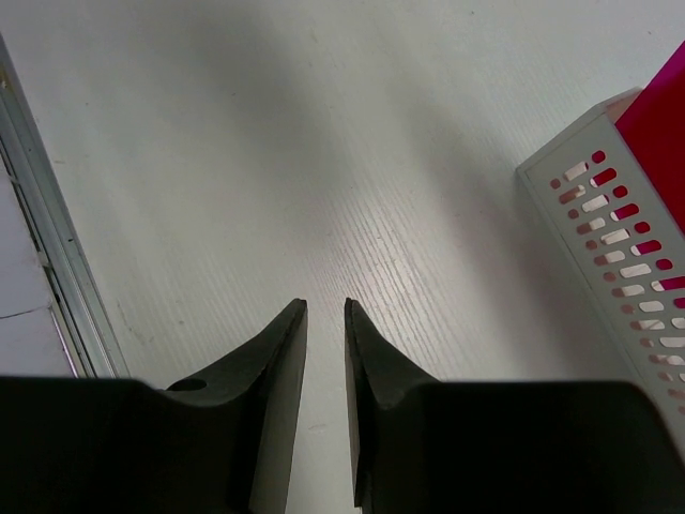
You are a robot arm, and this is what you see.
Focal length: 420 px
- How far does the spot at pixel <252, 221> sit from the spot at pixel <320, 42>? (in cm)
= 15.2
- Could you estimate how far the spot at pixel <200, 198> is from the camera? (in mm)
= 289
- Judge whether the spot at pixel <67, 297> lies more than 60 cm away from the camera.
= no
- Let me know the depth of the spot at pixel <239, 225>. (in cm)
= 28.8
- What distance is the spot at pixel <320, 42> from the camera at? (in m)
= 0.322
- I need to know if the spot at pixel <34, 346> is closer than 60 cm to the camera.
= yes
